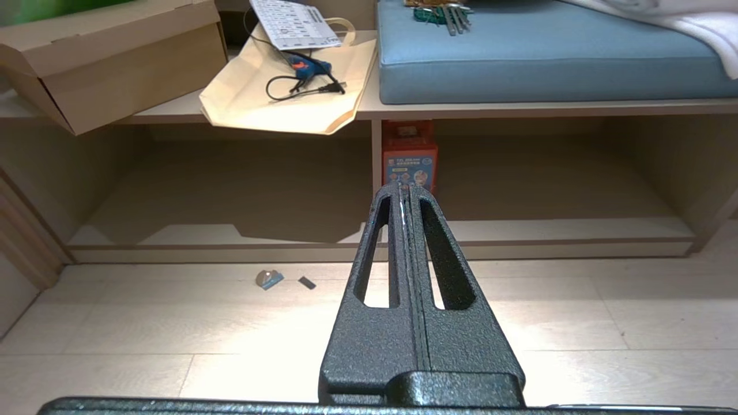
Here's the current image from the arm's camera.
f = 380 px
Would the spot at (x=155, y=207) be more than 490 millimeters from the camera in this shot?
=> Yes
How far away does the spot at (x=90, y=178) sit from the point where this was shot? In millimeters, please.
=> 1025
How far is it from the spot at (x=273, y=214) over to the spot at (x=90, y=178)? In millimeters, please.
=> 520
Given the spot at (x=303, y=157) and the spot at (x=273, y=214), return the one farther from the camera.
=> spot at (x=303, y=157)
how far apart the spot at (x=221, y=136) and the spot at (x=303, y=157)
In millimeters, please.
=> 314
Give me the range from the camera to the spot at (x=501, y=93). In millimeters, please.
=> 709
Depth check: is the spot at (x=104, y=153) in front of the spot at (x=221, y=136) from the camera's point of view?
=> Yes
